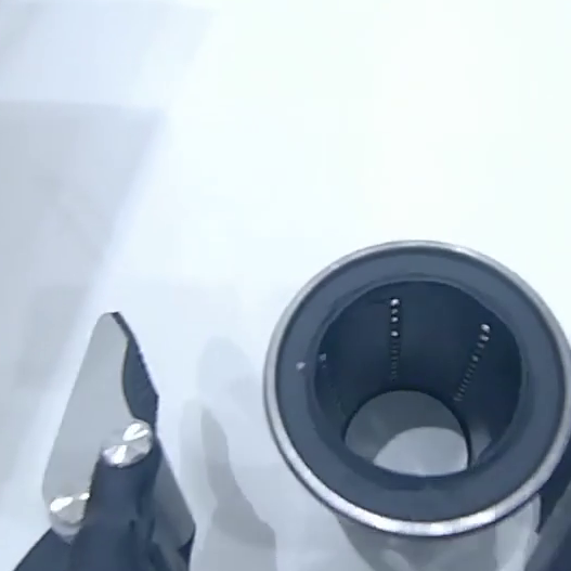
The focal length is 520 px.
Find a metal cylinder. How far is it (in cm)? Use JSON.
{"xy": [419, 381], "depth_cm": 13.8}
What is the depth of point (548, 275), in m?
0.164
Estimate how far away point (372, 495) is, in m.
0.080
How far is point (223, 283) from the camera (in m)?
0.173
